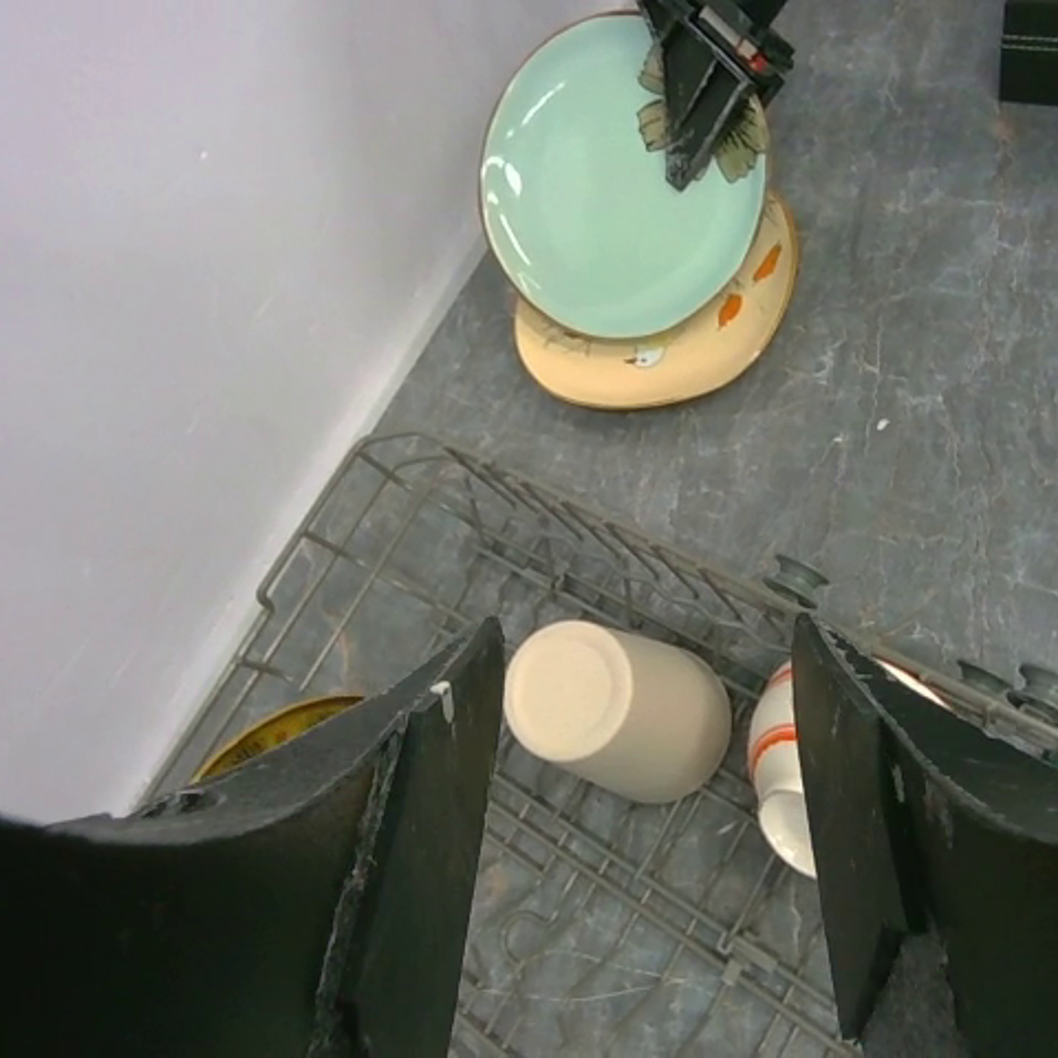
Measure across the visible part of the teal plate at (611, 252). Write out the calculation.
True size ≈ 18.9 cm
Edge pixels: (511, 79), (709, 299)
Size in the image = √((709 - 511)² + (299 - 79)²) = 296 px
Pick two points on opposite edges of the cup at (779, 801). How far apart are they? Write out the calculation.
True size ≈ 7.8 cm
Edge pixels: (766, 688), (787, 864)
Size in the image = √((787 - 766)² + (864 - 688)²) = 177 px
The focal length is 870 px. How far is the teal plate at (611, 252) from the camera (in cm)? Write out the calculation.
Distance from the camera = focal length · true size / size in the image = 870 · 18.9 / 296 = 55.6 cm
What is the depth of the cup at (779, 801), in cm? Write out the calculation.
Distance from the camera = focal length · true size / size in the image = 870 · 7.8 / 177 = 38.3 cm
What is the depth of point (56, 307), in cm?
46.8
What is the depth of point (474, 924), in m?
0.49
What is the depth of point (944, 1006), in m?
0.07
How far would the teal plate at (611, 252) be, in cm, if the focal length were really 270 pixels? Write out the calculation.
Distance from the camera = focal length · true size / size in the image = 270 · 18.9 / 296 = 17.2 cm
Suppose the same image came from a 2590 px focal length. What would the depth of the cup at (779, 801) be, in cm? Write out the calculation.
Distance from the camera = focal length · true size / size in the image = 2590 · 7.8 / 177 = 114.1 cm
